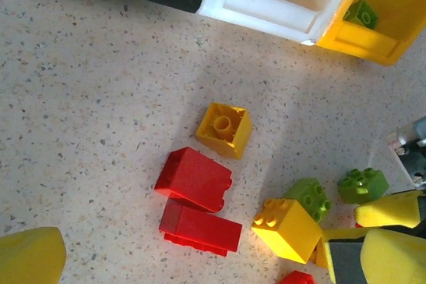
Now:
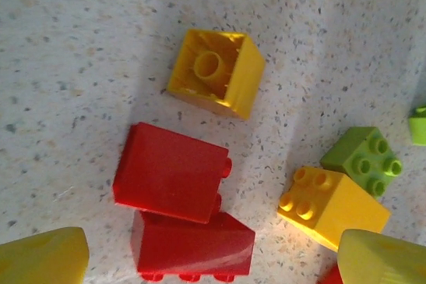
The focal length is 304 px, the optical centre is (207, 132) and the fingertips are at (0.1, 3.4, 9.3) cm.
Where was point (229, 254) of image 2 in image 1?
[226, 235]
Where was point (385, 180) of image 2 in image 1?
[321, 212]
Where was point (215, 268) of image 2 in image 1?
[216, 241]
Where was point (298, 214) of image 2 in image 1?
[266, 223]
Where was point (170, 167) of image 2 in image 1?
[199, 174]
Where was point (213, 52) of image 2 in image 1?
[225, 116]
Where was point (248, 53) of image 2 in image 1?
[246, 120]
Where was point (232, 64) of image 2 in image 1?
[237, 124]
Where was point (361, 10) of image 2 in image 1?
[309, 108]
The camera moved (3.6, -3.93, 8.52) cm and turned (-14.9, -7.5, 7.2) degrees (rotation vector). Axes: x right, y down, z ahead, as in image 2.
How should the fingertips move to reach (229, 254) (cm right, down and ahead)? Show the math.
Same point in image 1: (226, 235)
Lens distortion: small
With the camera's turn undone = (226, 235) rotated by (14.9, 7.5, -7.2) degrees = (272, 148)
Disparity in y = 148 - 254 = -106 px
Pixels from centre = 148 - 132 = 16 px
Depth = (focal length × move down - pixels from centre × move ahead) / disparity = (304 × (-3.93) - 16 × 8.52) / (-106) = (-1194.72 - 136.32) / (-106) = -1331.04 / (-106) = 12.6 cm
Right of the camera = (x - centre x) × depth / focal length = (229 - 207) × 12.6 / 304 = 0.9 cm
Down from the camera = (y - centre y) × depth / focal length = (254 - 132) × 12.6 / 304 = 5.1 cm
Offset = (right, down, depth) - fingertips = (0.9, 5.1, 12.6) - (0.1, 3.4, 9.3) = (0.8, 1.7, 3.3) cm
Is that point where the fingertips would close? no
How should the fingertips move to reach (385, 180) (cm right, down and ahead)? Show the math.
Same point in image 1: (321, 212)
Lens distortion: small
With the camera's turn undone = (321, 212) rotated by (14.9, 7.5, -7.2) degrees = (370, 116)
Disparity in y = 116 - 180 = -64 px
Pixels from centre = 116 - 132 = -16 px
Depth = (focal length × move down - pixels from centre × move ahead) / disparity = (304 × (-3.93) - (-16) × 8.52) / (-64) = (-1194.72 - (-136.32)) / (-64) = -1058.4 / (-64) = 16.5 cm
Right of the camera = (x - centre x) × depth / focal length = (385 - 207) × 16.5 / 304 = 9.7 cm
Down from the camera = (y - centre y) × depth / focal length = (180 - 132) × 16.5 / 304 = 2.6 cm
Offset = (right, down, depth) - fingertips = (9.7, 2.6, 16.5) - (0.1, 3.4, 9.3) = (9.6, -0.8, 7.2) cm
Is that point where the fingertips would close? no
